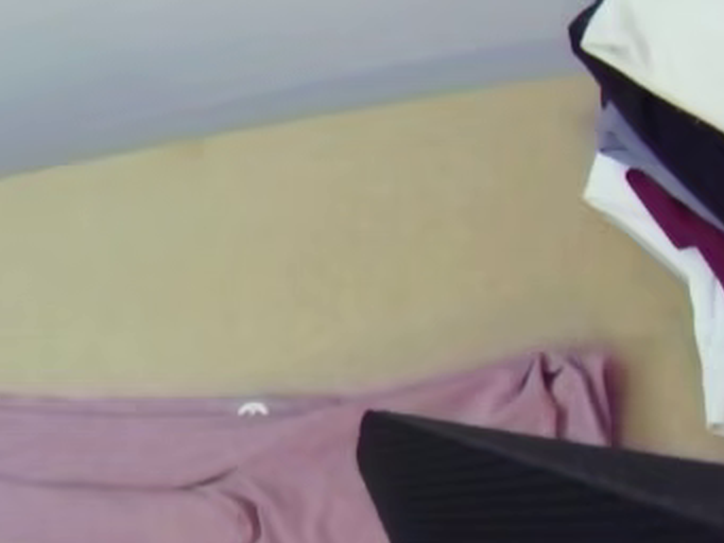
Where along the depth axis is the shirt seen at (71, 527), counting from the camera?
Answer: 433 millimetres
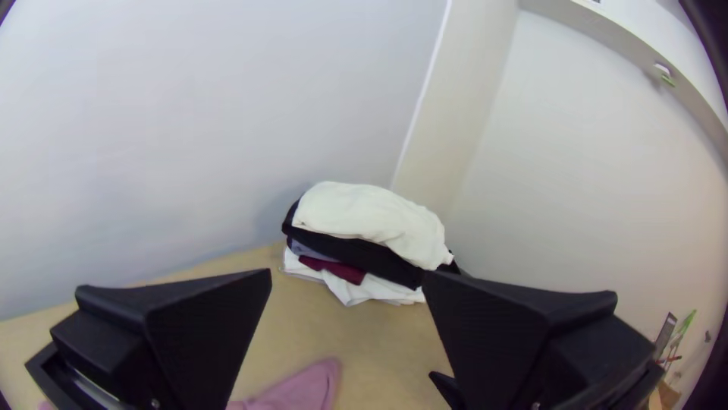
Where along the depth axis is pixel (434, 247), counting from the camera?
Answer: 496 millimetres
